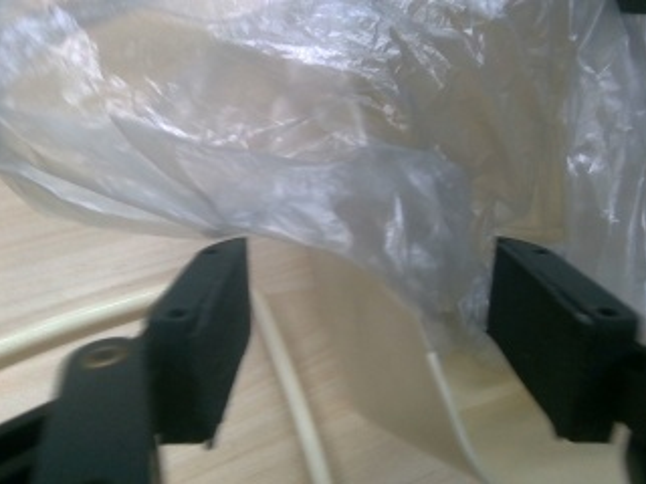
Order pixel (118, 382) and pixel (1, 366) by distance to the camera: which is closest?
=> Pixel (118, 382)
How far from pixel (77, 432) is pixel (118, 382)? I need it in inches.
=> 0.4 inches
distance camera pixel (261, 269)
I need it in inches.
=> 9.7 inches
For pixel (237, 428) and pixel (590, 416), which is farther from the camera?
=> Pixel (237, 428)
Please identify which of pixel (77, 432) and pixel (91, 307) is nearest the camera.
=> Pixel (77, 432)
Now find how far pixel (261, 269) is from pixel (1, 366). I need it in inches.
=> 5.2 inches
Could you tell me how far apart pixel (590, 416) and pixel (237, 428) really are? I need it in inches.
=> 7.1 inches
